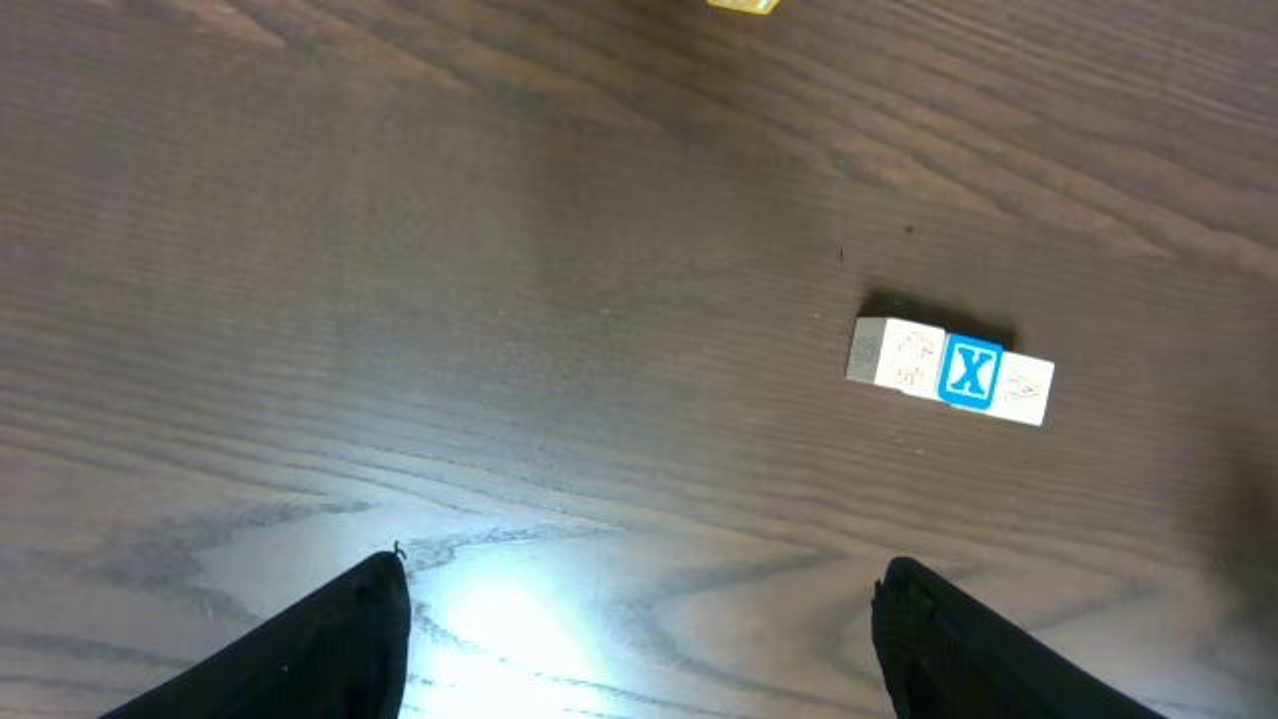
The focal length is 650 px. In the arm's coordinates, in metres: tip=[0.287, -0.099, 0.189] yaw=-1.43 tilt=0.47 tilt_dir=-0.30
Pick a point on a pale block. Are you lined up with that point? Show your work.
Pale block: pixel (1023, 390)
Where the gripper would land: (546, 421)
Offset right in the picture ≈ 0.215 m
Offset up in the picture ≈ 0.015 m
Picture right, in the arm's axes = (cos(yaw), sin(yaw)) = (cos(-1.43), sin(-1.43)) = (0.140, -0.990)
Picture up, in the arm's axes = (-sin(yaw), cos(yaw)) = (0.990, 0.140)
Move = offset right · picture right + offset up · picture up = 0.215 · (0.140, -0.990) + 0.015 · (0.990, 0.140) = (0.045, -0.211) m
Goal = tip + move = (0.287, -0.099) + (0.045, -0.211) = (0.332, -0.310) m
Distance to move = √(0.045² + (-0.211)²) = 0.216 m
Lined up (within 0.02 m)? 0.216 ≥ 0.02, so no
